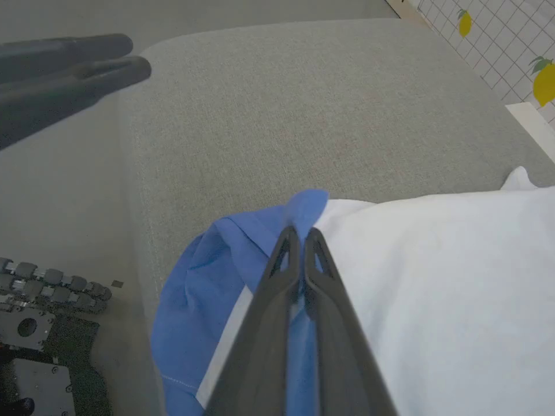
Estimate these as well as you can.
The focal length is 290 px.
Depth of the blue sleeve fabric located at (x=197, y=300) from the viewer?
=> ~20.4 centimeters
Which is nearer to us in this shot, the surface at (x=171, y=22) or the surface at (x=96, y=274)?
=> The surface at (x=96, y=274)
depth of the surface at (x=434, y=230)
=> ~24.1 centimeters
